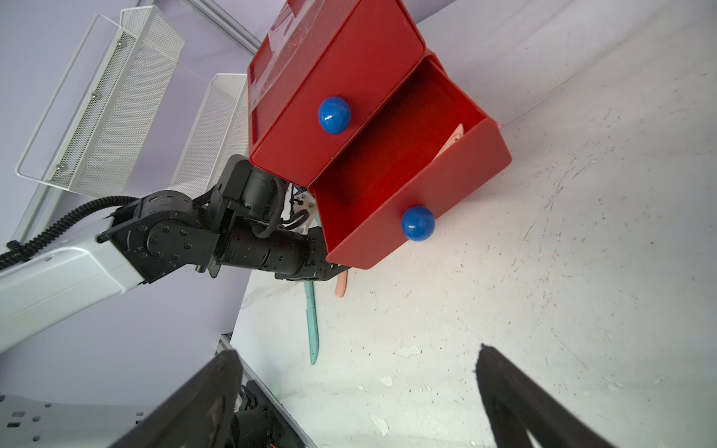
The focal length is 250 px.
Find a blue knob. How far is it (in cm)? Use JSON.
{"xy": [334, 111], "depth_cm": 22.6}
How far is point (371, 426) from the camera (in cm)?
31.8
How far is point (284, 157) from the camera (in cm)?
26.5
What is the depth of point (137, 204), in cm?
26.6
